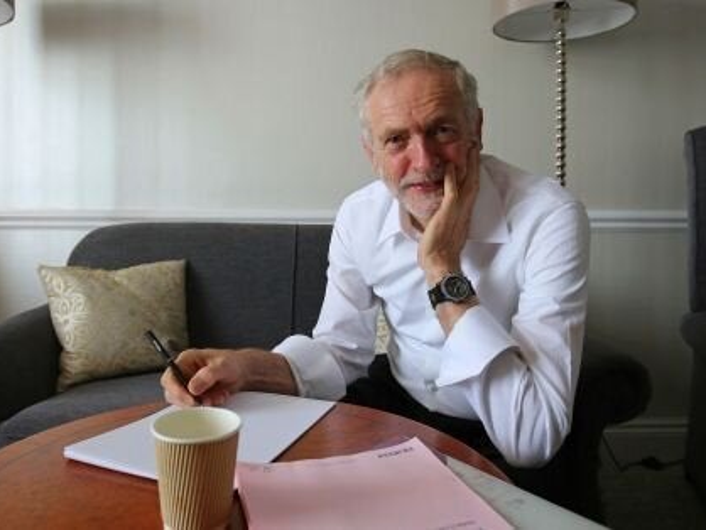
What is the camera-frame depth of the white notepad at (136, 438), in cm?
74.8
